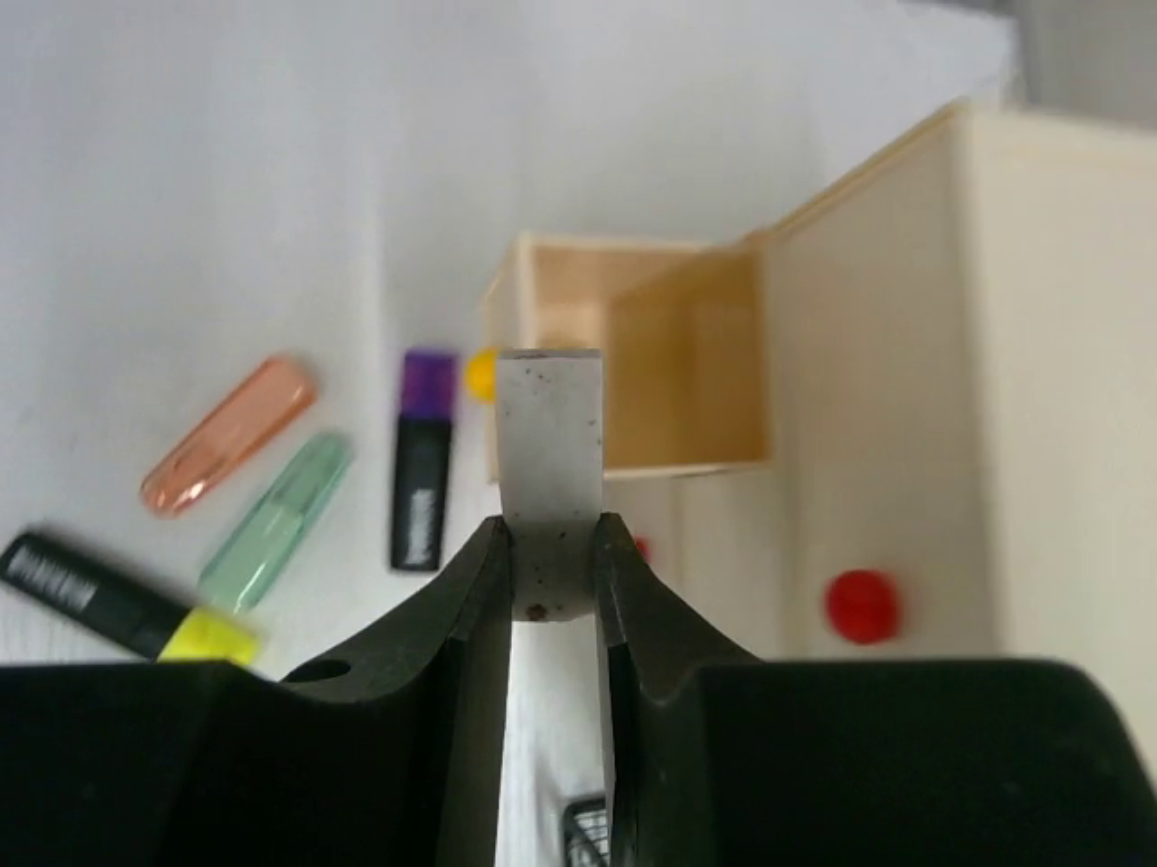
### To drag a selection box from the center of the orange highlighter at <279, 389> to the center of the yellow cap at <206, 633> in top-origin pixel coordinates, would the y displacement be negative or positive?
positive

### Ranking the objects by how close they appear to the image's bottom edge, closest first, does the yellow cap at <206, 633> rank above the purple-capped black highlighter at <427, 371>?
yes

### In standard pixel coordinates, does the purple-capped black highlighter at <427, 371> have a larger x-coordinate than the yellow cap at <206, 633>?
yes

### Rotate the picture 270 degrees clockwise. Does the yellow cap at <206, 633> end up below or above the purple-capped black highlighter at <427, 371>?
below

